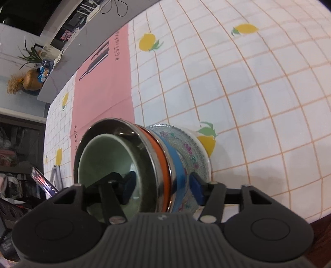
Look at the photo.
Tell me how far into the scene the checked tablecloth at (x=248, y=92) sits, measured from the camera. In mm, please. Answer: Around 184 mm.
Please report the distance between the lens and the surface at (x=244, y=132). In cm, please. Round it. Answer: I'd say 18 cm.
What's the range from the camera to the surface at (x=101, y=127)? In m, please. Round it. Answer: Its depth is about 0.14 m.
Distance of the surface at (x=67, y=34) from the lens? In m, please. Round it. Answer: Depth: 1.26 m.
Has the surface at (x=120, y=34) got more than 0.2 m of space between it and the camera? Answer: Yes
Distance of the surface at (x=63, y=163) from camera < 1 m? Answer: Yes
